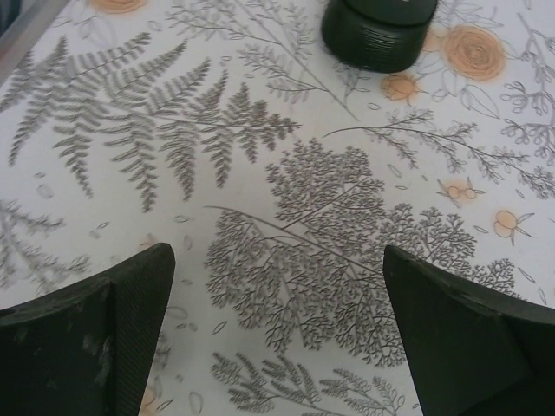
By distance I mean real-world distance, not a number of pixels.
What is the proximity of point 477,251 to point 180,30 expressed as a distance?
0.665 ft

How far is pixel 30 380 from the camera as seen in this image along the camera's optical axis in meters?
0.065

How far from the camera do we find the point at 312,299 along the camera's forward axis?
160mm

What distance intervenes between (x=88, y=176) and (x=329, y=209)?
0.123 metres

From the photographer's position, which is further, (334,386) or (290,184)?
(290,184)

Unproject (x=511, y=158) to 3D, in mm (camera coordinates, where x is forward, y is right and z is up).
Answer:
(187, 132, 28)

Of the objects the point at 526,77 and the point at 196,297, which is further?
the point at 526,77

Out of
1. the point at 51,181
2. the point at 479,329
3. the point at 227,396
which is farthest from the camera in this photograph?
the point at 51,181

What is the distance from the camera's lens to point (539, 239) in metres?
0.175

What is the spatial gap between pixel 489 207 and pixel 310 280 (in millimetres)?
104

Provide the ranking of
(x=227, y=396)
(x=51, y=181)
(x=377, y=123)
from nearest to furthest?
(x=227, y=396) → (x=51, y=181) → (x=377, y=123)

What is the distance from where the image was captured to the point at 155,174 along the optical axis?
172mm

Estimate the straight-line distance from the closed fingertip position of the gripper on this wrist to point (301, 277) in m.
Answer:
0.023

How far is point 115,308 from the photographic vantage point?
3.83 inches

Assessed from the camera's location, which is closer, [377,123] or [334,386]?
[334,386]

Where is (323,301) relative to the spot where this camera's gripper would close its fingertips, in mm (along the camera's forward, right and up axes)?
(11, 22, -25)

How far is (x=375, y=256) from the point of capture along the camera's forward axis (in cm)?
16.8

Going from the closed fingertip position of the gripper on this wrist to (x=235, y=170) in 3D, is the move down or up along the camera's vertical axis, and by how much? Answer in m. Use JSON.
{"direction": "up", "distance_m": 0.038}

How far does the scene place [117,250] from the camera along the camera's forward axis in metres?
0.160

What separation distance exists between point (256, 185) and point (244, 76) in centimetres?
6.5

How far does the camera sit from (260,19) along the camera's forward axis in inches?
7.93

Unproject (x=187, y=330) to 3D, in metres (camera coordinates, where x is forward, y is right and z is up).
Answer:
(0.153, -0.039, -0.055)

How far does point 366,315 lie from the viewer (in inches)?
6.28

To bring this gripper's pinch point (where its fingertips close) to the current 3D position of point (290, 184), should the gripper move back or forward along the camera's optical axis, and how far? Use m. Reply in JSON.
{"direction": "forward", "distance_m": 0.025}

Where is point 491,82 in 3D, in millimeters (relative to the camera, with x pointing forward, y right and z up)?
(200, 129, 75)

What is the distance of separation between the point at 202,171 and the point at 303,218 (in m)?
0.057

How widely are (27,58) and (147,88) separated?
69 mm
